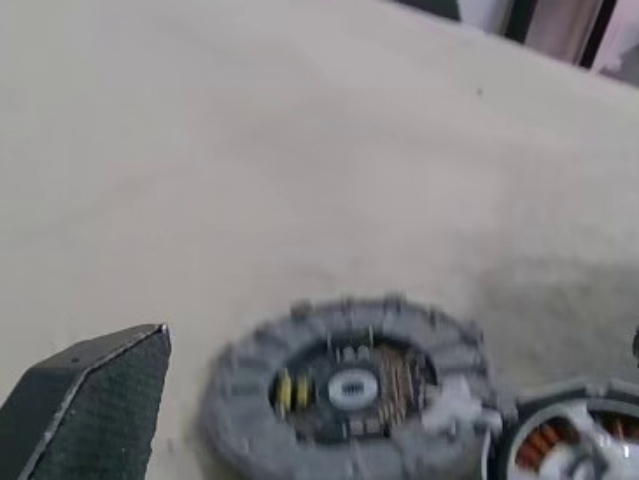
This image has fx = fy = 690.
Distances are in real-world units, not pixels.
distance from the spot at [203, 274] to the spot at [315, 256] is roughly 5.0 cm
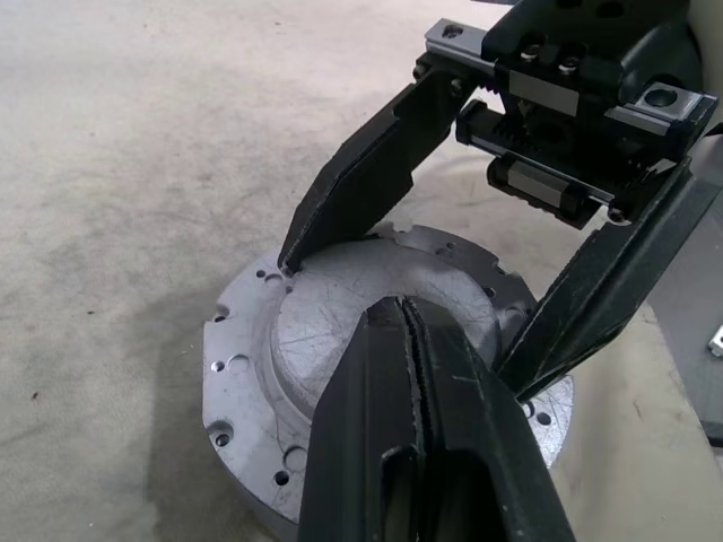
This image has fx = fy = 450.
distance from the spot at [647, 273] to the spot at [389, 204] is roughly 7.5 cm
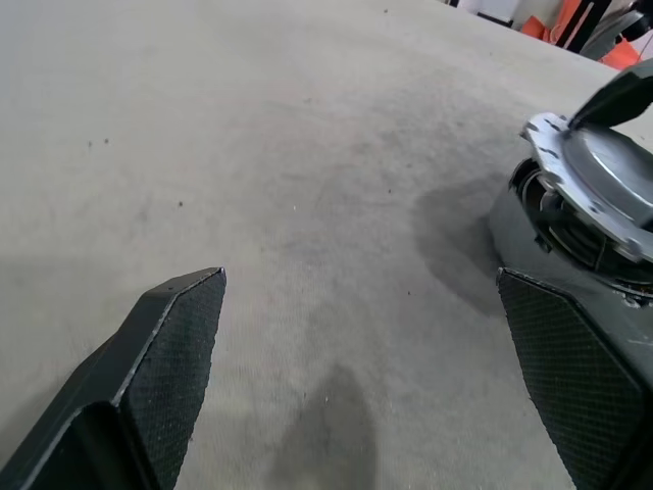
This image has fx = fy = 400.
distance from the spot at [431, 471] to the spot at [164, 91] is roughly 22.3 cm
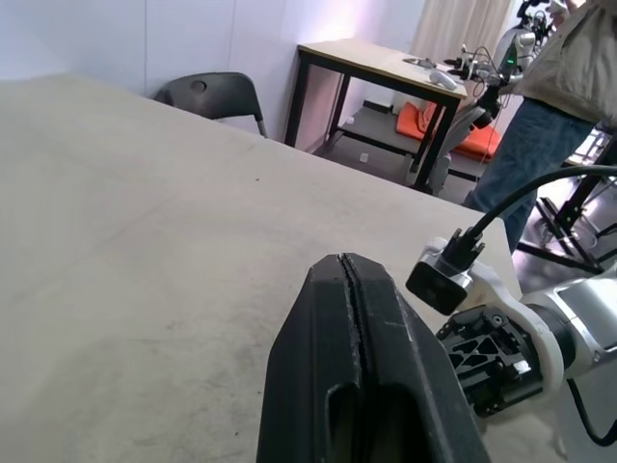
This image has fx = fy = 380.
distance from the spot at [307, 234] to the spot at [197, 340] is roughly 18.2 cm
